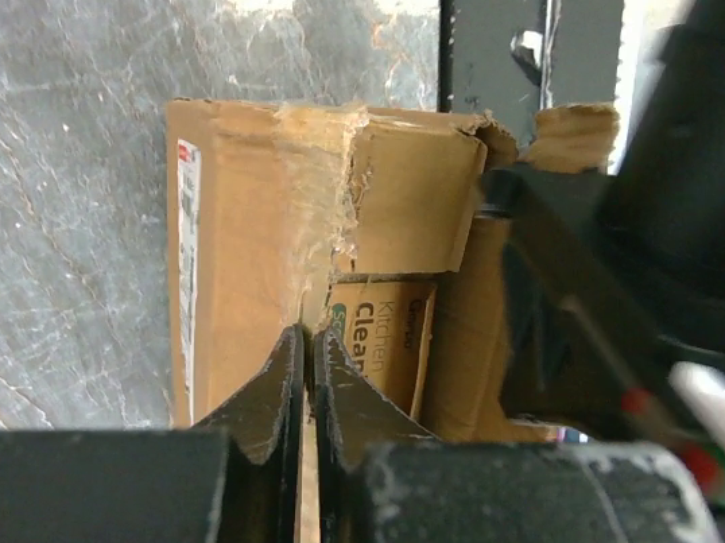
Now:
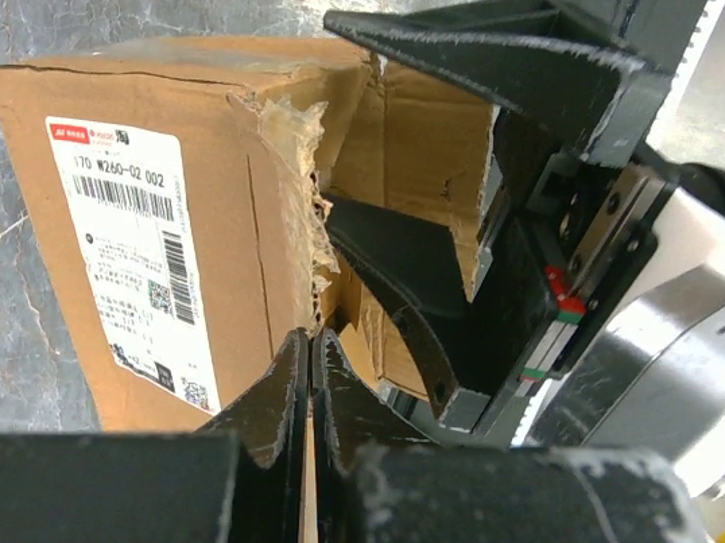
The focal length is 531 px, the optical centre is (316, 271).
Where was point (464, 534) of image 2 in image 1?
on the gripper
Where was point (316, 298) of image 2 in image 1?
moved
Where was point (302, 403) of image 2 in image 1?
on the gripper
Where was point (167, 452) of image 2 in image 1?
on the gripper
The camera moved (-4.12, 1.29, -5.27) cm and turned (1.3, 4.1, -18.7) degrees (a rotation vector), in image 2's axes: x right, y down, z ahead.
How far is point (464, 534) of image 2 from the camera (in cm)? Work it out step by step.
In image 1: it moves with the camera, so can't triangulate
Depth by eye ≈ 3.0 cm
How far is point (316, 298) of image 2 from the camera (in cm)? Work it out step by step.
In image 1: it moved, so can't triangulate
Depth by eye ≈ 13.9 cm
